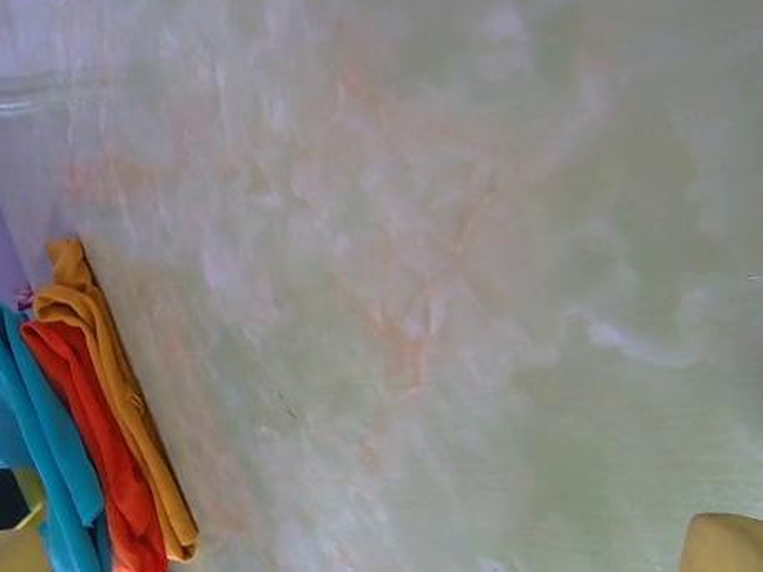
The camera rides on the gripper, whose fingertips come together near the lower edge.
how far the cloth located at x=25, y=427 from gripper fingers
Measure in mm. No need to be exact. -> Around 385 mm
